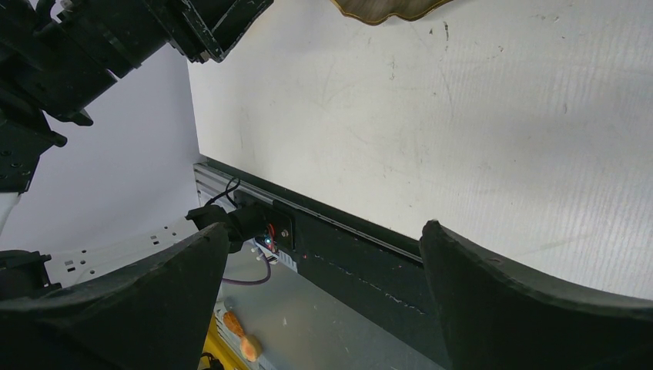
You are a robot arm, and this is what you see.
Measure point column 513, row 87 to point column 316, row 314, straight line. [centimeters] 50.0
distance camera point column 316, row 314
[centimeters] 62.5
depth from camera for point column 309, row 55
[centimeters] 46.7
